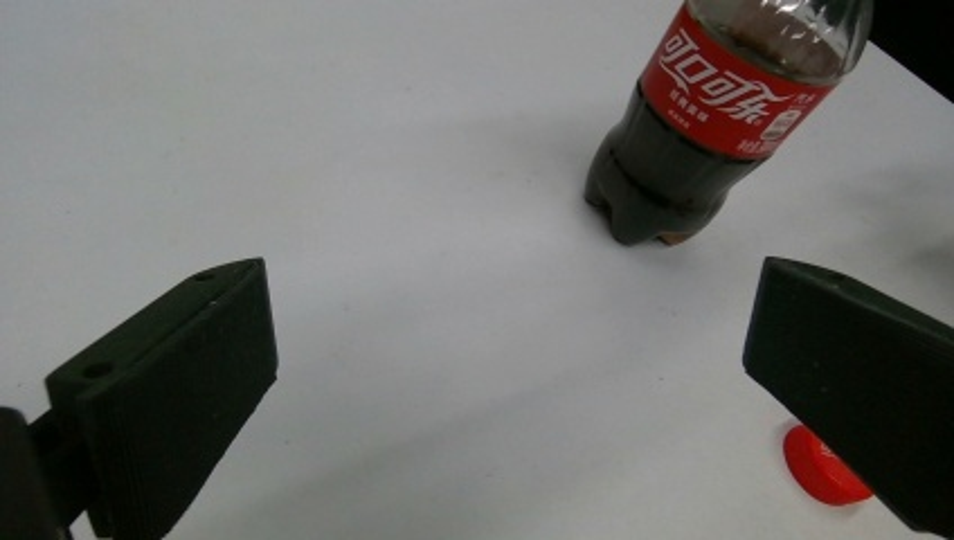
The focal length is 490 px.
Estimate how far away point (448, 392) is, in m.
0.174
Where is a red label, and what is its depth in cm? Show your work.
Location: (736, 106)
Edge pixels: (655, 56), (794, 130)
Size in pixels = √((794 − 655)² + (130 − 56)²) = 157 px
Actual size ≈ 5.7 cm
Depth = focal length × actual size / size in pixels = 490 × 5.7 / 157 = 17.8 cm
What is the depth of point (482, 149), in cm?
24.9
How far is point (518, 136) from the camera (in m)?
0.262
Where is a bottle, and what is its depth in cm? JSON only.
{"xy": [752, 57], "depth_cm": 15.7}
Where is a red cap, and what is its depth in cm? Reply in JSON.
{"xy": [826, 478], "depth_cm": 18.3}
